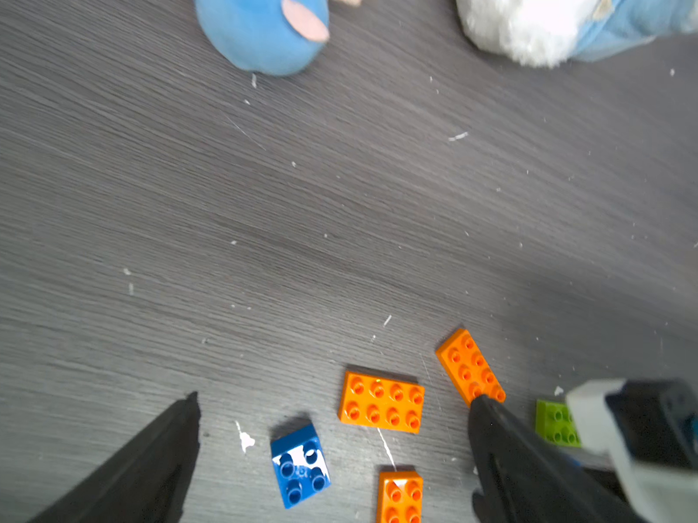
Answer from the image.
From where the picture was taken, the blue brick @ x=300, y=471 is about 0.187 m away.
The Euclidean distance from the blue brick @ x=300, y=471 to pixel x=203, y=50 measures 0.285 m.
The distance of pixel x=309, y=263 from pixel x=97, y=312 is about 0.139 m.
Pixel x=415, y=70 and pixel x=586, y=415 are 0.273 m apart.
